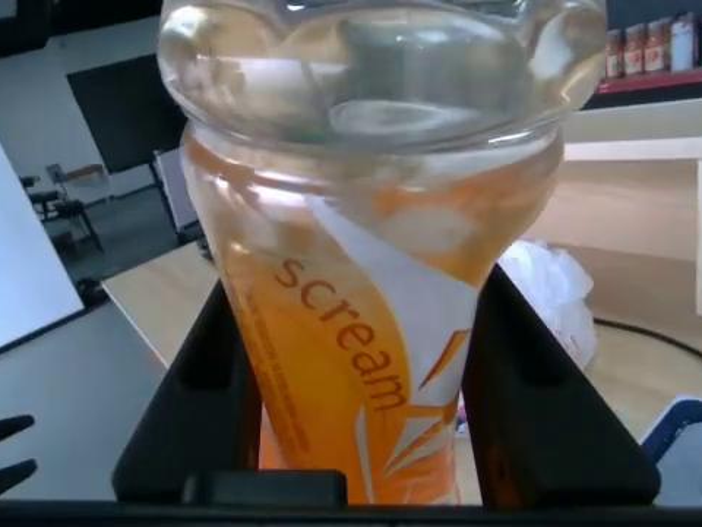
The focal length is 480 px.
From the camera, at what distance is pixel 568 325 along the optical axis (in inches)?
14.97

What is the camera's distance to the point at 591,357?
1.325ft

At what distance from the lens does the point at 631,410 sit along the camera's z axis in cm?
35.1

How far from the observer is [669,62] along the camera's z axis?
5.529ft

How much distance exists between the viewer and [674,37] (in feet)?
5.37

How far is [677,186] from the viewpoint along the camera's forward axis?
0.48m

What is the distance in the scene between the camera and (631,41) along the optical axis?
174.0cm
